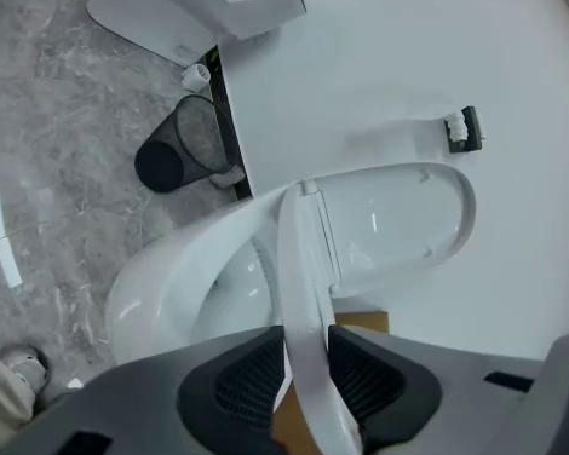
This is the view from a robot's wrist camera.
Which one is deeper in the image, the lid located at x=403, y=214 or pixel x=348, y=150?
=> Pixel x=348, y=150.
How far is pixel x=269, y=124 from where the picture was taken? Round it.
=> 0.81 m.
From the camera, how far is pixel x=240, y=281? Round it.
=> 0.51 m.
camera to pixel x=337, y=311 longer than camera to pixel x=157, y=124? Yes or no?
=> Yes.
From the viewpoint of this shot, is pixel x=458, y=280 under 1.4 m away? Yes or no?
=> Yes.
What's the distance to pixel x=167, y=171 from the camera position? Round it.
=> 0.56 m.
